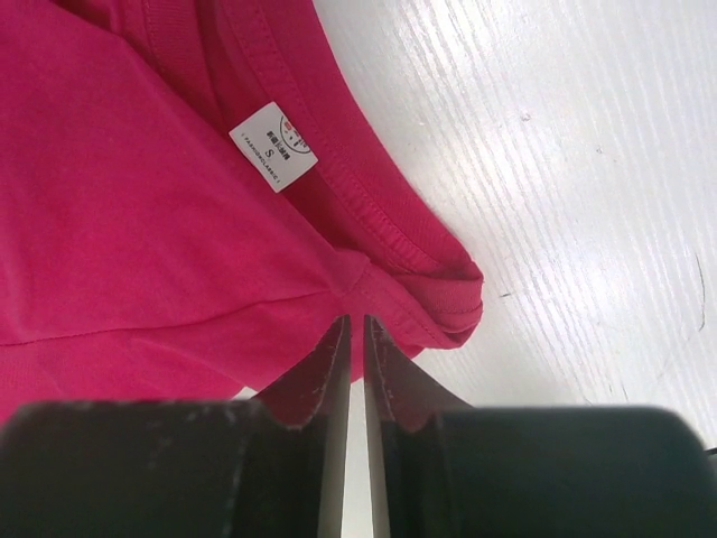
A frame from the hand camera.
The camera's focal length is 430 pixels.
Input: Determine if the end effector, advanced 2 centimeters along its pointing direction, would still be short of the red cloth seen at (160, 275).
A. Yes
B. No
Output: A. Yes
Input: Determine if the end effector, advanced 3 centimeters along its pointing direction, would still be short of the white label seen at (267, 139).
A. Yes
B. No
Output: A. Yes
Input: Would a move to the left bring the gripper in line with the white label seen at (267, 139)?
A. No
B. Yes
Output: B. Yes
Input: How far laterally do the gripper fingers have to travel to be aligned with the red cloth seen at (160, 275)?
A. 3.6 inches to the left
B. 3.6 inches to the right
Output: A. 3.6 inches to the left
